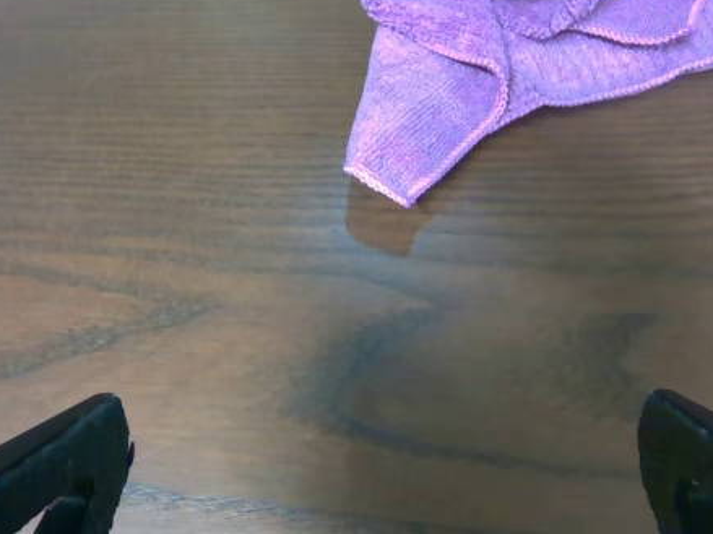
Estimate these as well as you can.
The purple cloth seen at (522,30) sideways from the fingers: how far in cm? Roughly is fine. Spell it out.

right six centimetres

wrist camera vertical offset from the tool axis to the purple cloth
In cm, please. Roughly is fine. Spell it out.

up six centimetres

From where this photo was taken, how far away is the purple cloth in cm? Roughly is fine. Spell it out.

twenty-four centimetres

